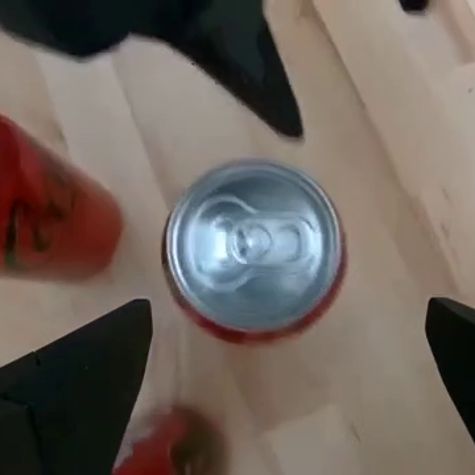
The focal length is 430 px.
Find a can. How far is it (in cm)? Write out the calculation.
Location: (255, 257)
Edge pixels: (227, 166), (280, 337)
Apparent span = sqrt((280 - 227)^2 + (337 - 166)^2) = 179 px
Physical span ≈ 5.6 cm
Depth = focal length * physical span / apparent span = 430 * 5.6 / 179 = 13.5 cm
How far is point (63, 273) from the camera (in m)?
0.210
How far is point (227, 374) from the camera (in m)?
0.246
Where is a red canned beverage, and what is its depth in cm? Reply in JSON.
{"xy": [173, 446], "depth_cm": 18.2}
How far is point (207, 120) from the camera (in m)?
0.271
